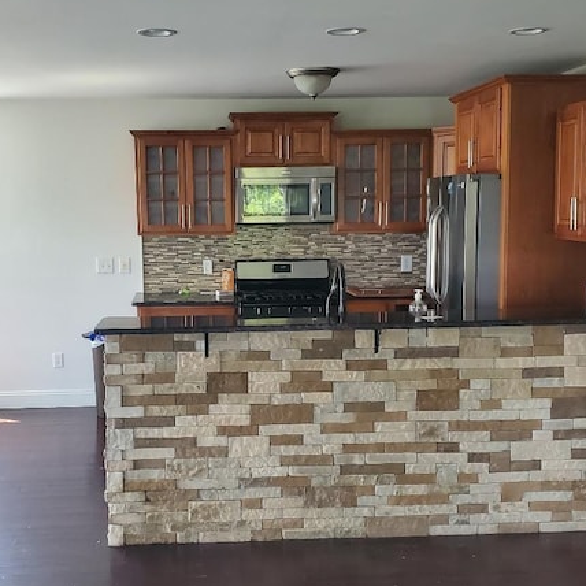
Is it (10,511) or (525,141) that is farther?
(525,141)

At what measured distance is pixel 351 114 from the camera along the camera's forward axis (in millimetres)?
6590

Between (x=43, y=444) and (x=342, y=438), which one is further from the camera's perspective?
(x=43, y=444)

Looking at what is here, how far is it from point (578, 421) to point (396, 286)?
287cm

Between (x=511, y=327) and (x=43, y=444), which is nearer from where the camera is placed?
(x=511, y=327)

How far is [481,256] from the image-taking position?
16.8 feet

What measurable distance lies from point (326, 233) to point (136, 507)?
334cm

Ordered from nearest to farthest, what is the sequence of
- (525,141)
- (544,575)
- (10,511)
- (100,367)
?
1. (544,575)
2. (10,511)
3. (525,141)
4. (100,367)

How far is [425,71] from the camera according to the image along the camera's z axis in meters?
5.27

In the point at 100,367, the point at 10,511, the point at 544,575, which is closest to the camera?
the point at 544,575

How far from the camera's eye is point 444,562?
11.8 ft

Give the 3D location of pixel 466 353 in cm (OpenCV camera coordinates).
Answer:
(80, 28, 387)

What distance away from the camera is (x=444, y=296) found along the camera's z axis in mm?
5440

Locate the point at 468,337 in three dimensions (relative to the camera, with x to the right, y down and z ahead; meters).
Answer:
(0.81, 0.20, 3.86)

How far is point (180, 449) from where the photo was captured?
3761mm

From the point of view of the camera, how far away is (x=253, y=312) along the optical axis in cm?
631

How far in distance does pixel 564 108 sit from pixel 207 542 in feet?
10.3

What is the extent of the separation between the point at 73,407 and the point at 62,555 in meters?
2.94

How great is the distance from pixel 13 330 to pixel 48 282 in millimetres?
470

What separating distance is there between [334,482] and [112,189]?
344cm

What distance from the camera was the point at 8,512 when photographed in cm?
414

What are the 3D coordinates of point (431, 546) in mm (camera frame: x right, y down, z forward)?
(623, 1141, 3753)

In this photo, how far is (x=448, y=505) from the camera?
12.7ft
